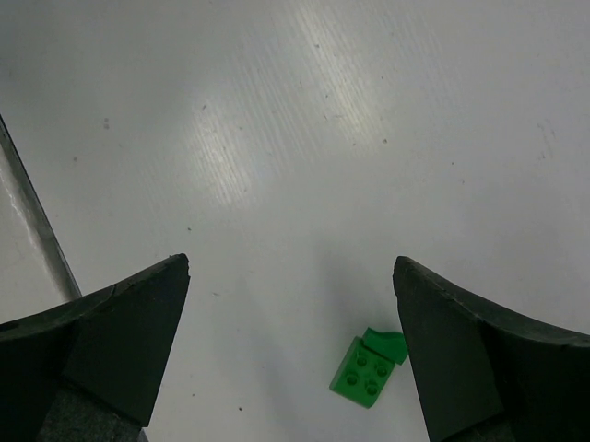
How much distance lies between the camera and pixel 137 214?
0.29 meters

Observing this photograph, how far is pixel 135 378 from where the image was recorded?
0.10m

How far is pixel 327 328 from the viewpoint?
284 mm

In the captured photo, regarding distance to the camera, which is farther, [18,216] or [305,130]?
[18,216]

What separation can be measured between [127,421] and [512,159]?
27.7 cm

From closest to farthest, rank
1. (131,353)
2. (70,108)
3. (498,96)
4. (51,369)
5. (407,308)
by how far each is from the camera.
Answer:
1. (51,369)
2. (131,353)
3. (407,308)
4. (498,96)
5. (70,108)

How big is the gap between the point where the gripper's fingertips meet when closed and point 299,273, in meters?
0.14

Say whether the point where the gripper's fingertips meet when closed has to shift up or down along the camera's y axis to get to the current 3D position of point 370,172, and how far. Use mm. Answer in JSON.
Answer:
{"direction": "up", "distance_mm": 53}

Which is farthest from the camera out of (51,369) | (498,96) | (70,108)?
(70,108)

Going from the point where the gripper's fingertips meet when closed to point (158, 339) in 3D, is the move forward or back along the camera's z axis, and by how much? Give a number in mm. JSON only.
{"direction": "back", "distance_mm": 31}

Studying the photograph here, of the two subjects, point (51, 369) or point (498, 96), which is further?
point (498, 96)

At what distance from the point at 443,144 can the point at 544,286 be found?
0.423 feet

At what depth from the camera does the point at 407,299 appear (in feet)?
0.42

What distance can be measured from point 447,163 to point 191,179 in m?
0.20

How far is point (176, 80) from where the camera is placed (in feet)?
0.93

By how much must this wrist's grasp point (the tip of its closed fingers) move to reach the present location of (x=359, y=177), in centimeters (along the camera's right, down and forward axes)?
(4.8, -5.0, 12.5)

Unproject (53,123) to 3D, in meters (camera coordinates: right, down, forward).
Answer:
(-0.206, -0.079, 0.297)

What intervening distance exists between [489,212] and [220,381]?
250 millimetres

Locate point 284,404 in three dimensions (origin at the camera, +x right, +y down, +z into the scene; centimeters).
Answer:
(-1.5, 15.1, 29.2)

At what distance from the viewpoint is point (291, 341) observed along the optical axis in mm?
288

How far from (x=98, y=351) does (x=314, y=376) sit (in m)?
0.23

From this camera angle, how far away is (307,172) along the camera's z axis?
0.28 m

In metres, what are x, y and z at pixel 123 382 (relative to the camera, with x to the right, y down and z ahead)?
(-0.048, 0.044, 0.096)

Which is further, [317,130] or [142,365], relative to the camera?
[317,130]

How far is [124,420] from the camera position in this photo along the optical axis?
98 millimetres

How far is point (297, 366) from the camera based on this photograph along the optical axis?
11.37 inches

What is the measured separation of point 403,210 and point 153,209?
198 millimetres
